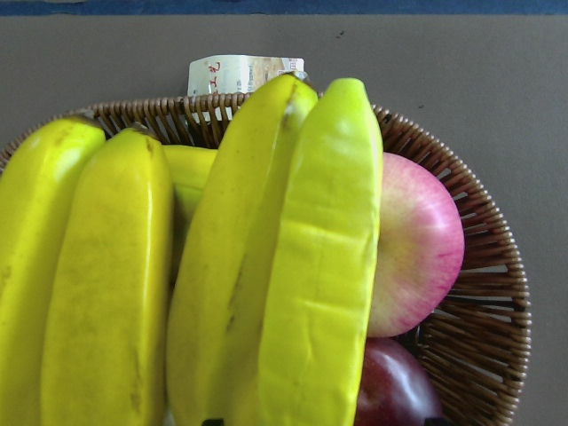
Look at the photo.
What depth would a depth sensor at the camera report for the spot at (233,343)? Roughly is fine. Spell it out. fourteen centimetres
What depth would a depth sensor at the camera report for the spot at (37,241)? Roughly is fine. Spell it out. fifteen centimetres
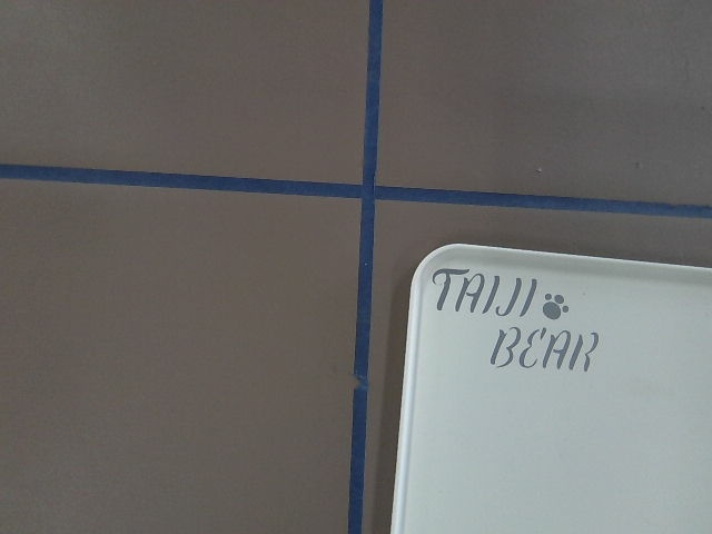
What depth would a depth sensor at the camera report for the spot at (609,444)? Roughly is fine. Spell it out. thirty-eight centimetres
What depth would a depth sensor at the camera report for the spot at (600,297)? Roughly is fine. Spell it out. thirty-nine centimetres
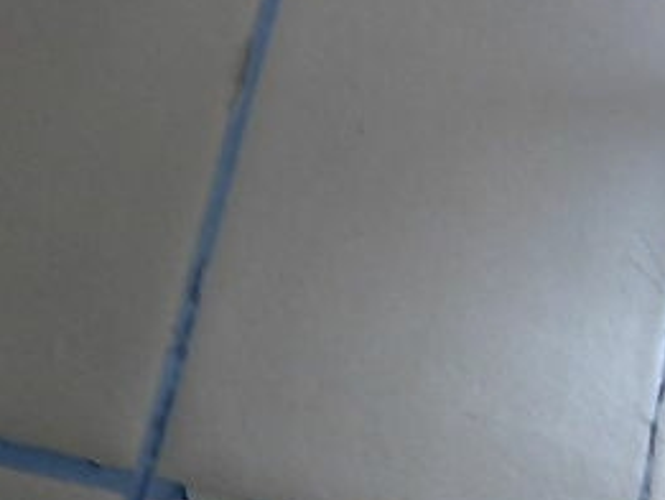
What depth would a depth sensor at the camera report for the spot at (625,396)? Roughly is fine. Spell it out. seventy-three centimetres
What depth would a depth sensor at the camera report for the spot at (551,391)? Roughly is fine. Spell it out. sixty-eight centimetres
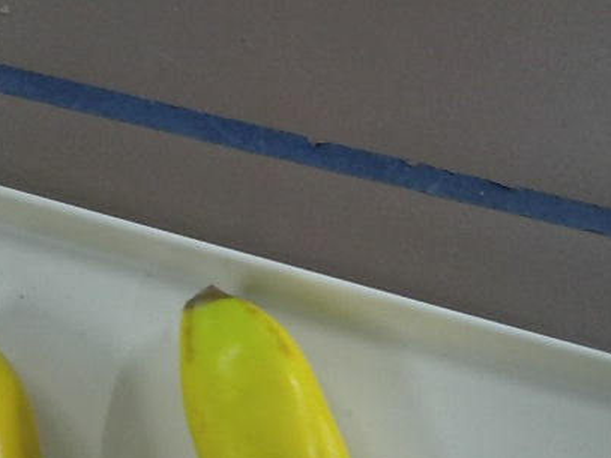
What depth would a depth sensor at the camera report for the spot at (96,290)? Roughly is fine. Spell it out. twenty centimetres
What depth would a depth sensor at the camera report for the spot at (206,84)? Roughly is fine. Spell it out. twenty-three centimetres
